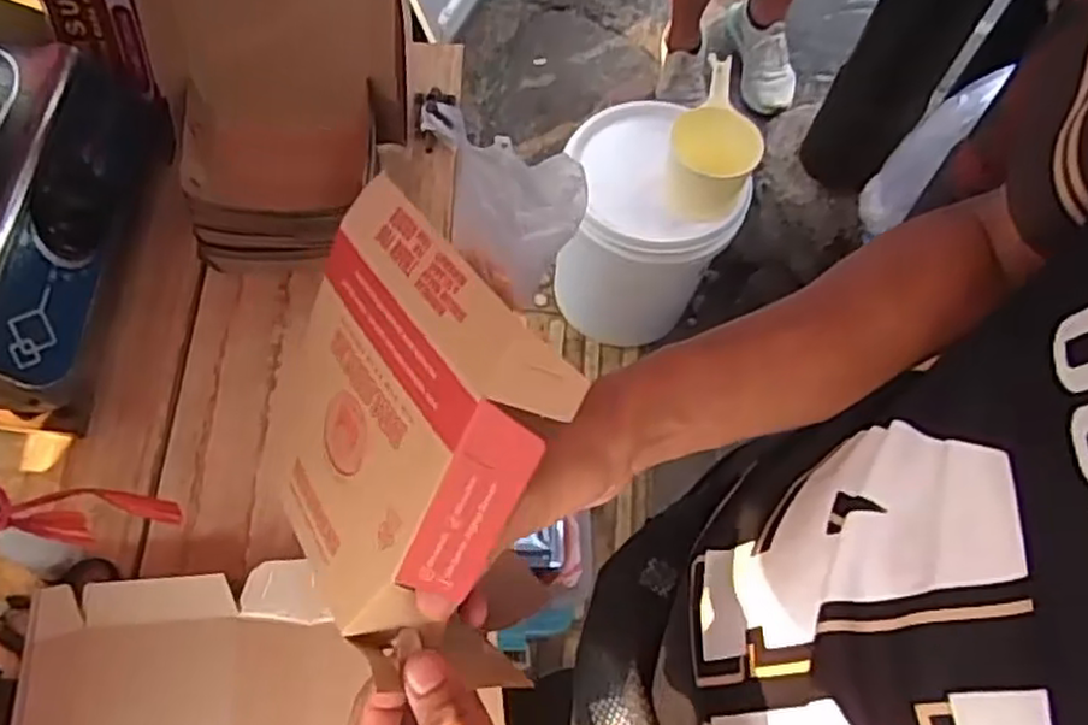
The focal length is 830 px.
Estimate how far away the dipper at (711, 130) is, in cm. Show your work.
Edge pixels: (730, 68), (669, 192)
Real size ≈ 21.5 cm
Size in pixels = √((730 − 669)² + (192 − 68)²) = 138 px
Distance = focal length × real size ÷ size in pixels = 830 × 21.5 ÷ 138 = 129.3 cm
